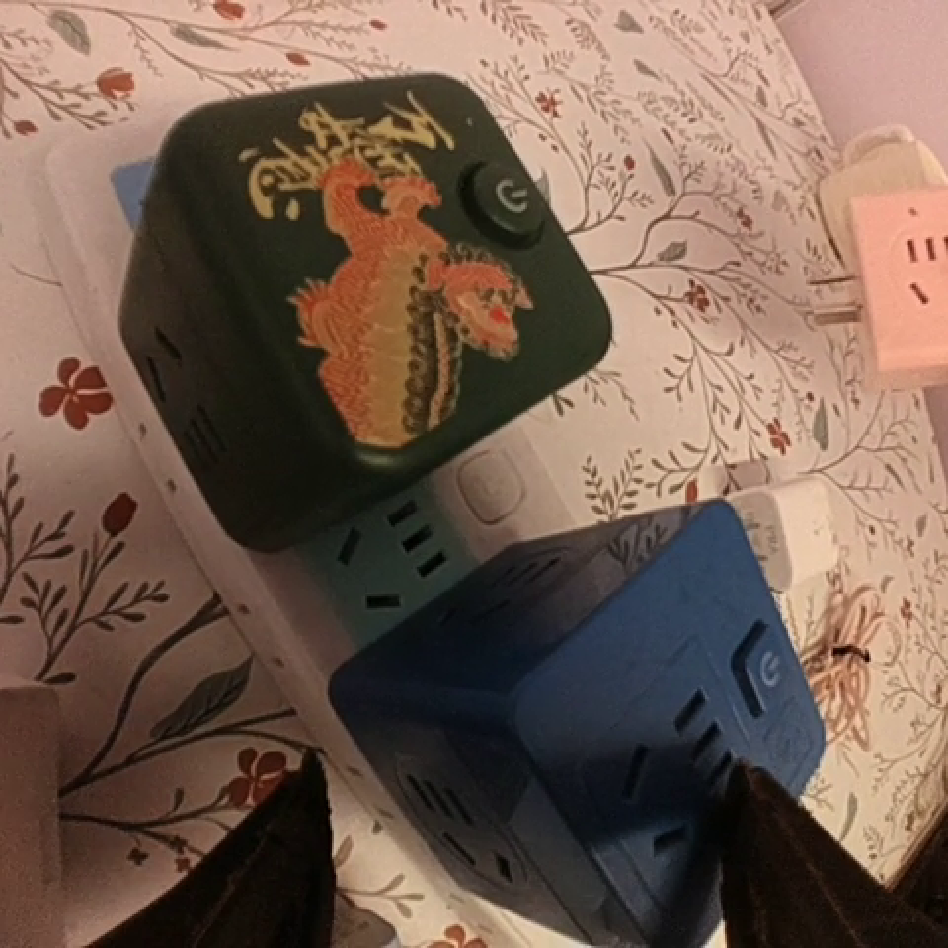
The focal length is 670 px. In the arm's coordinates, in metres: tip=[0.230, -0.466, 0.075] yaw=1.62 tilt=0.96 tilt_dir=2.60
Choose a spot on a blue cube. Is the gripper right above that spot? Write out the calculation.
Blue cube: at (557, 719)
Spot straight below the gripper: (526, 806)
Offset right in the picture ≈ -0.009 m, ignoring height (the point only appears right of the landing spot because of the viewpoint)
Offset up in the picture ≈ 0.015 m
Picture right, in the arm's axes = (cos(yaw), sin(yaw)) = (cos(1.62), sin(1.62)) = (-0.049, 0.999)
Picture up, in the arm's axes = (-sin(yaw), cos(yaw)) = (-0.999, -0.049)
Move = offset right × picture right + offset up × picture up = -0.009 × (-0.049, 0.999) + 0.015 × (-0.999, -0.049) = (-0.015, -0.010) m
Target = tip + move = (0.230, -0.466) + (-0.015, -0.010) = (0.215, -0.476) m
Distance to move = √((-0.015)² + (-0.010)²) = 0.018 m
Lined up (within 0.02 m)? 0.018 < 0.02, so yes
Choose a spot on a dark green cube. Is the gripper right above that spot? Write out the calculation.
Dark green cube: at (360, 287)
Spot straight below the gripper: (526, 806)
Offset right in the picture ≈ -0.039 m
Offset up in the picture ≈ 0.064 m
Picture right, in the arm's axes = (cos(yaw), sin(yaw)) = (cos(1.62), sin(1.62)) = (-0.049, 0.999)
Picture up, in the arm's axes = (-sin(yaw), cos(yaw)) = (-0.999, -0.049)
Move = offset right × picture right + offset up × picture up = -0.039 × (-0.049, 0.999) + 0.064 × (-0.999, -0.049) = (-0.062, -0.042) m
Target = tip + move = (0.230, -0.466) + (-0.062, -0.042) = (0.168, -0.508) m
Distance to move = √((-0.062)² + (-0.042)²) = 0.075 m
Lined up (within 0.02 m)? 0.075 ≥ 0.02, so no
